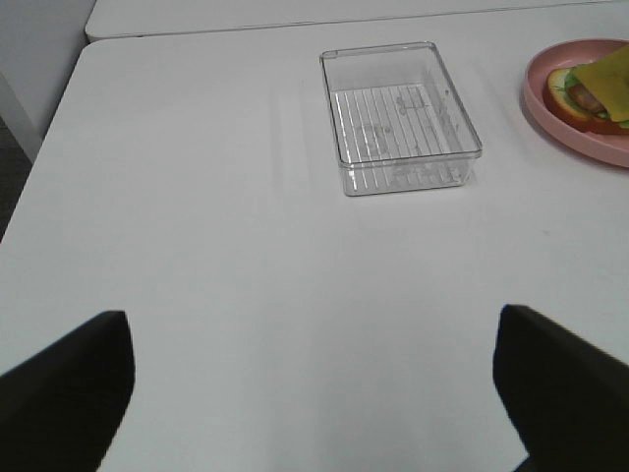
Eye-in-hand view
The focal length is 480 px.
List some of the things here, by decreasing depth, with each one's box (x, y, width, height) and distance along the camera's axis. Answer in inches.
clear plastic basket: [320, 42, 162, 154]; 21.6 in
pink plate: [524, 38, 105, 129]; 18.7 in

